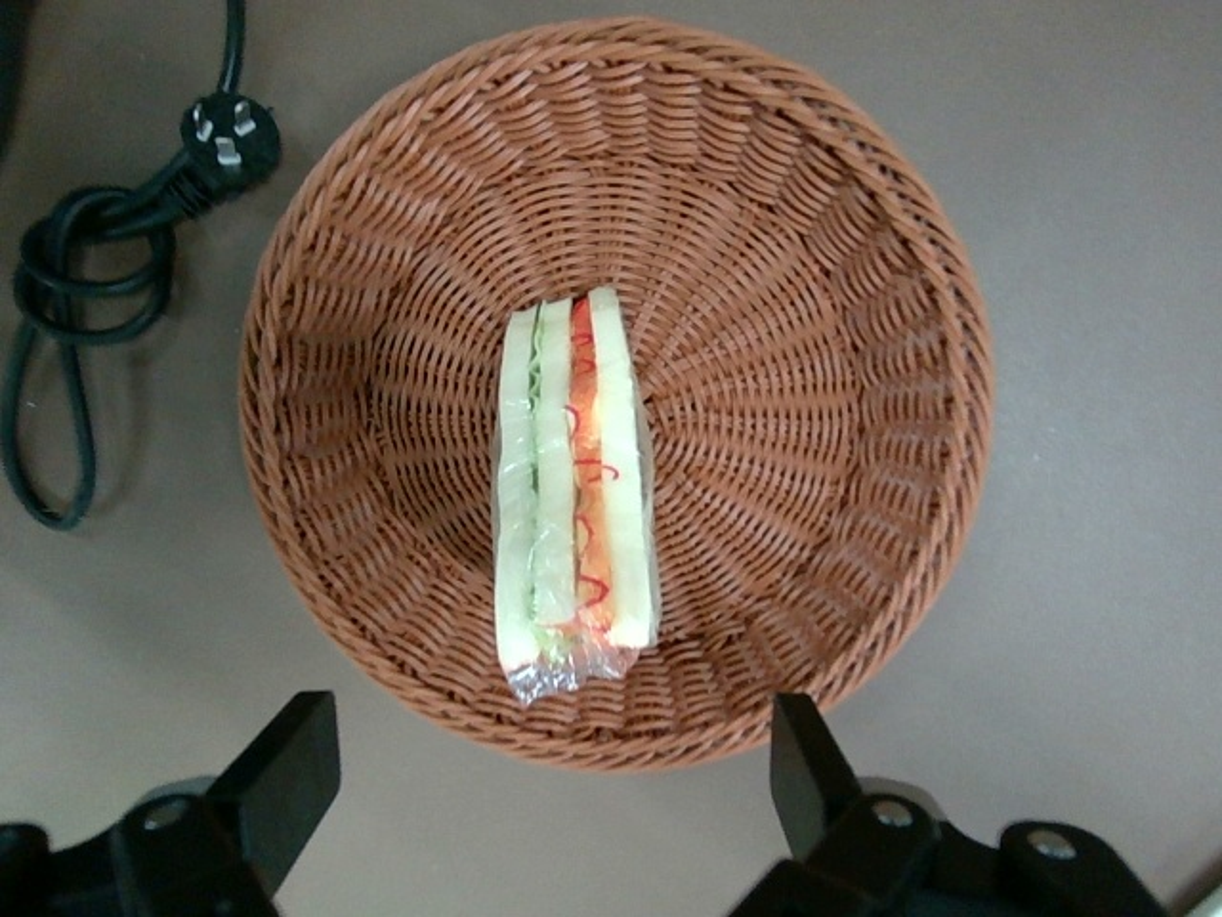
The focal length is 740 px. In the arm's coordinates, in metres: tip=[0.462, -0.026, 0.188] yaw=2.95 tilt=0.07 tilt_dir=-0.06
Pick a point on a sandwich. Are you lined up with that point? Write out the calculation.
Sandwich: pixel (571, 493)
Where the gripper would land: (590, 600)
Gap right in the image ≈ -0.008 m
Gap up in the image ≈ 0.028 m
Image right, in the arm's axes = (cos(yaw), sin(yaw)) = (cos(2.95), sin(2.95)) = (-0.982, 0.190)
Image up, in the arm's axes = (-sin(yaw), cos(yaw)) = (-0.190, -0.982)
Move = gap right · image right + gap up · image up = -0.008 · (-0.982, 0.190) + 0.028 · (-0.190, -0.982) = (0.003, -0.029) m
New position = tip + move = (0.462, -0.026) + (0.003, -0.029) = (0.465, -0.055) m
Distance to move = √(0.003² + (-0.029)²) = 0.029 m
Lined up (within 0.02 m)? 0.029 ≥ 0.02, so no
